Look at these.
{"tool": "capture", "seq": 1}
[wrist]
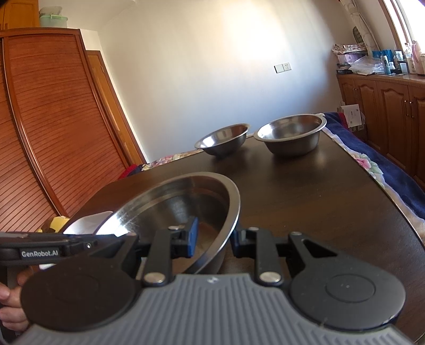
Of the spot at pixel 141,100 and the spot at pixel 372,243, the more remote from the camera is the spot at pixel 141,100.
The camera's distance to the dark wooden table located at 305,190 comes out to 0.218 m.
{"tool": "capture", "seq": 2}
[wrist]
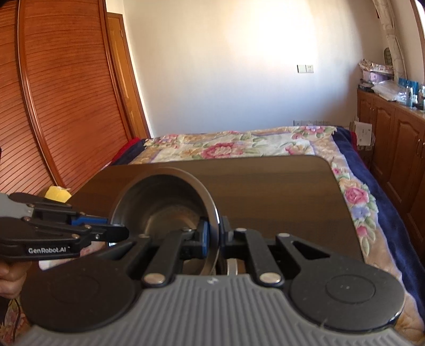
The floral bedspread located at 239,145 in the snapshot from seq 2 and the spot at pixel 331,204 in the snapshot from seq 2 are 0.997 m apart.
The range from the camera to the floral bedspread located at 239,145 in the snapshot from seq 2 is 1.246 m.
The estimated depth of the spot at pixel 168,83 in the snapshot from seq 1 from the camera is 2.069 m.
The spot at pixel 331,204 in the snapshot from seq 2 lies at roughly 0.277 m from the camera.
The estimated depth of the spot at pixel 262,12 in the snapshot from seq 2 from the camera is 1.453 m.
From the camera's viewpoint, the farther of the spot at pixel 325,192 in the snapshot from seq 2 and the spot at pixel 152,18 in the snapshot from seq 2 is the spot at pixel 152,18 in the snapshot from seq 2.
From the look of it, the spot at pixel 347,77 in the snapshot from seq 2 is 1.529 m from the camera.
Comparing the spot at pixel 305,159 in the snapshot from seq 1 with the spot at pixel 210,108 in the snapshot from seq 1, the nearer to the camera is the spot at pixel 305,159 in the snapshot from seq 1.
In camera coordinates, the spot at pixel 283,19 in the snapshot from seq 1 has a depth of 1.505 m.
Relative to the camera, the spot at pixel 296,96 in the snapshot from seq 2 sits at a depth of 1.825 m.
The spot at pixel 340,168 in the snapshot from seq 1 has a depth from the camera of 0.224 m.
